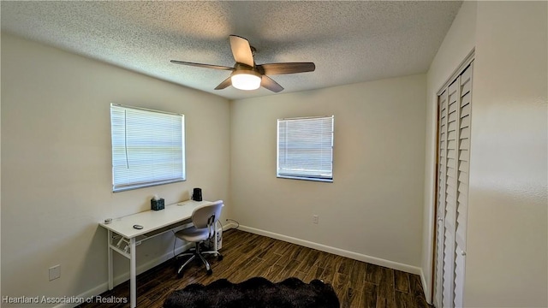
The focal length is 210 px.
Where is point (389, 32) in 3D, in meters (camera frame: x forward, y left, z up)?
(1.53, -0.85, 0.90)

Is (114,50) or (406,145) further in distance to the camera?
(406,145)

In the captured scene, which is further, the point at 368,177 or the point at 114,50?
the point at 368,177

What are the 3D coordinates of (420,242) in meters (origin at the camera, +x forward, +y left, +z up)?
(2.45, -1.73, -1.04)

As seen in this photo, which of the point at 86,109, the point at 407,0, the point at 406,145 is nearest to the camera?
the point at 407,0

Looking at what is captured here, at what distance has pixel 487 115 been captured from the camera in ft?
2.71

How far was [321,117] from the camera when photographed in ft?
9.83

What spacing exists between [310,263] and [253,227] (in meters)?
1.26

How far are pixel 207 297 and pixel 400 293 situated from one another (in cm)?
197

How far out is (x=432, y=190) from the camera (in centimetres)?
195

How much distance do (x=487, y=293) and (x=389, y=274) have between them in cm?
204

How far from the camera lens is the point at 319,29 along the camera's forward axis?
150cm

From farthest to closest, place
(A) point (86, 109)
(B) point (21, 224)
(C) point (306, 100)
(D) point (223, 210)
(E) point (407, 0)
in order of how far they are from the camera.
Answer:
(D) point (223, 210)
(C) point (306, 100)
(A) point (86, 109)
(B) point (21, 224)
(E) point (407, 0)

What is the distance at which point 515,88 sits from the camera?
625 mm

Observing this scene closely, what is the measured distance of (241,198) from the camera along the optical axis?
3.76m

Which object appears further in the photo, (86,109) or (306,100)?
(306,100)

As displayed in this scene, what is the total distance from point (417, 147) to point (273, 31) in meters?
2.06

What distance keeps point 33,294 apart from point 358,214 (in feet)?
10.9

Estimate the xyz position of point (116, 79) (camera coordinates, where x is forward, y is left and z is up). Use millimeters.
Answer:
(2252, 1698, 800)

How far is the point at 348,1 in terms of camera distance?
3.98 feet

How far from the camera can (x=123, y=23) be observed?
145 cm

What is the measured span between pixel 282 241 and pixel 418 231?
6.11 ft

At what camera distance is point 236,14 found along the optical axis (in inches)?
52.5
